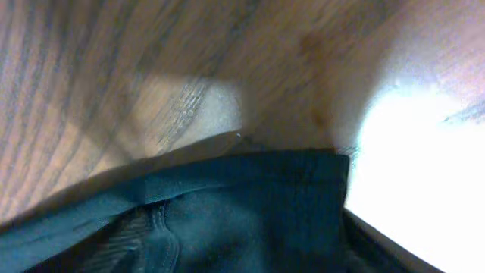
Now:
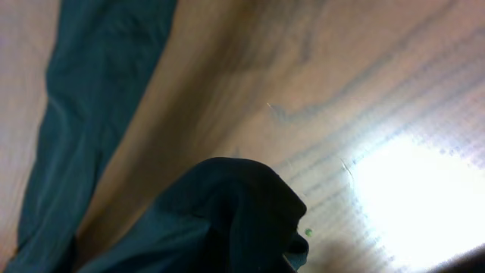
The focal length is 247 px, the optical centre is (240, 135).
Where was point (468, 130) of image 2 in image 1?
out of view
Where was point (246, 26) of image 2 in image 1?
out of view
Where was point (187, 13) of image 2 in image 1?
out of view
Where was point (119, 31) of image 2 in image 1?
out of view
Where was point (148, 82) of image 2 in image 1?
out of view
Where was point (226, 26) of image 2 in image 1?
out of view
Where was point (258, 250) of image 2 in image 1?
on the gripper
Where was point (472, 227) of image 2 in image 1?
out of view
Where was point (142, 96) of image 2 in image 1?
out of view
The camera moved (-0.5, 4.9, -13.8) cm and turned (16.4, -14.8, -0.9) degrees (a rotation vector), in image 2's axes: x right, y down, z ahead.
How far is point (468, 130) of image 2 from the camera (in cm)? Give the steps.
Match in image 1: out of view, so can't triangulate
Estimated depth ≈ 16.5 cm
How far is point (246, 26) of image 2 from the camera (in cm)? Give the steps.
Match in image 1: out of view, so can't triangulate
Estimated depth ≈ 19.6 cm
